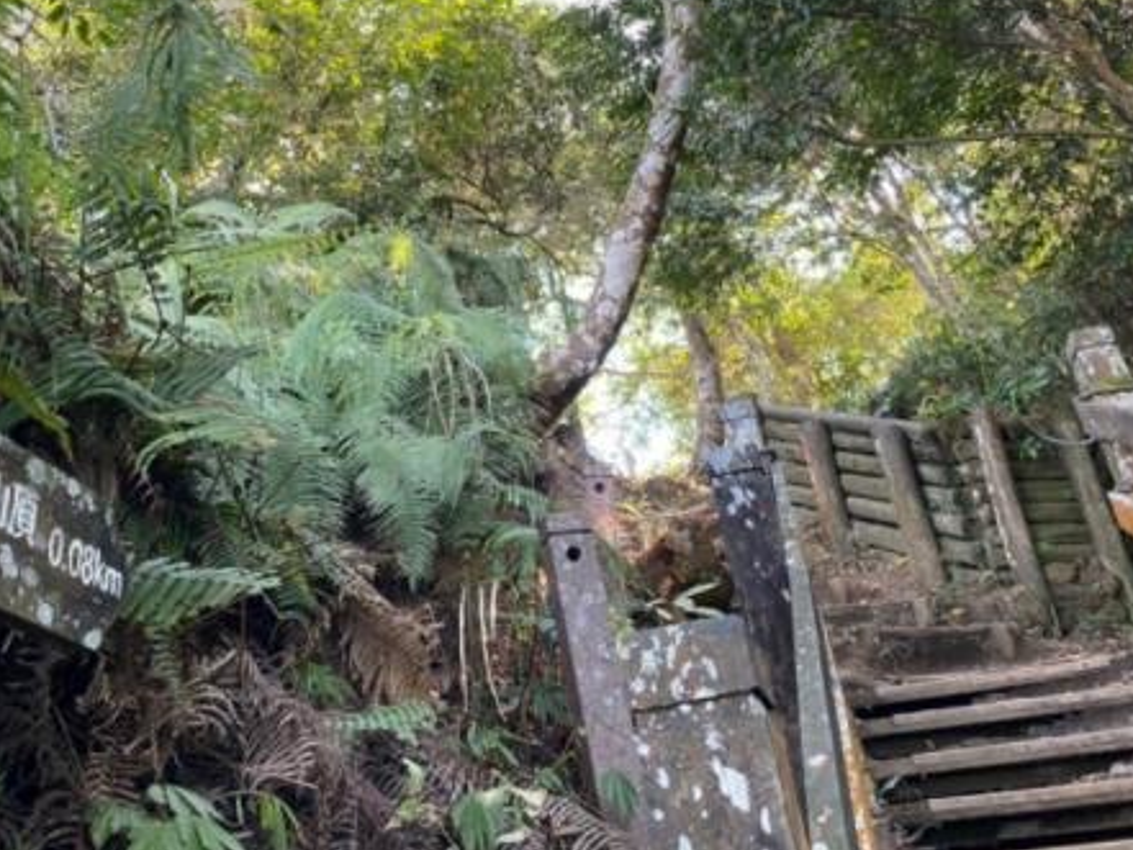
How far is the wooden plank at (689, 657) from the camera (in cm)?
241.0
